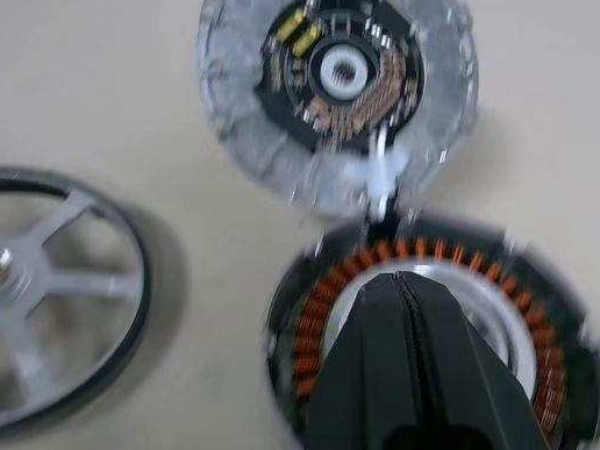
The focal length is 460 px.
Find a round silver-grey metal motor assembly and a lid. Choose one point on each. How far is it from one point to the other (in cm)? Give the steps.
Round silver-grey metal motor assembly: at (47, 288), depth ≈ 12.7 cm
Lid: at (338, 61), depth ≈ 15.1 cm
Offset across the image ≈ 10.9 cm
Depth offset = 15.1 - 12.7 = 2.4 cm
Straight-line distance = sqrt(offset across the image^2 + depth offset^2) = sqrt(10.9^2 + 2.4^2) = 11.2 cm
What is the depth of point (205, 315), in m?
0.152
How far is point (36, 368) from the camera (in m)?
0.119
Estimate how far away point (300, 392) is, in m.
0.121
